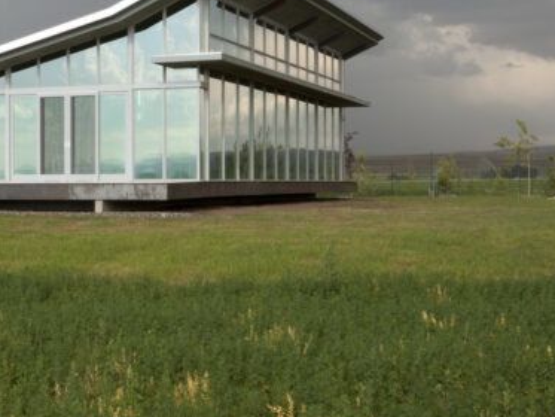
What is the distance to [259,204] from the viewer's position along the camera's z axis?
36.8 meters

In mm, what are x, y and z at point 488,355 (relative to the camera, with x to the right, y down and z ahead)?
(1857, 1296, 10630)

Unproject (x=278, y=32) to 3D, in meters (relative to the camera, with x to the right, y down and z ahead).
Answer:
(0.05, -5.81, 37.44)

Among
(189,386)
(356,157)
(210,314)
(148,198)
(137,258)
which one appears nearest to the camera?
(189,386)

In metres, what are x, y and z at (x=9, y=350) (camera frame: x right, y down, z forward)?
(-2.52, 1.35, 10.56)

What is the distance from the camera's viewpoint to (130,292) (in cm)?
1358

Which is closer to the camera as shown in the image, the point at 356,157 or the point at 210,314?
the point at 210,314

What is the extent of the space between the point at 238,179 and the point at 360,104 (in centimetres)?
1511

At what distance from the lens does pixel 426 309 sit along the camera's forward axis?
1296 cm

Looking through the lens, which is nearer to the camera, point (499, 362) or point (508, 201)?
point (499, 362)

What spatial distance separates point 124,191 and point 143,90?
3.38m

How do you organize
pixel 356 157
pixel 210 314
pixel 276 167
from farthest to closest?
pixel 356 157, pixel 276 167, pixel 210 314

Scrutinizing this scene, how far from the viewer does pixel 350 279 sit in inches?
585

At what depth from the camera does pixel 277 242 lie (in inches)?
805

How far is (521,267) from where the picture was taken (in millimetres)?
17436

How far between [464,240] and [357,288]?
7530 millimetres

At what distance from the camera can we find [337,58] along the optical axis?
46.1m

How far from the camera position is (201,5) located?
29852 millimetres

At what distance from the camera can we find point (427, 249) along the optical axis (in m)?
20.0

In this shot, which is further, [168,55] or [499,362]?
[168,55]

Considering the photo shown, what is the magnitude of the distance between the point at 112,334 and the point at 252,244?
8726 mm

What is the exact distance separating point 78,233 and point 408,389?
13502mm

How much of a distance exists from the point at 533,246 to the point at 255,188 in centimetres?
1412
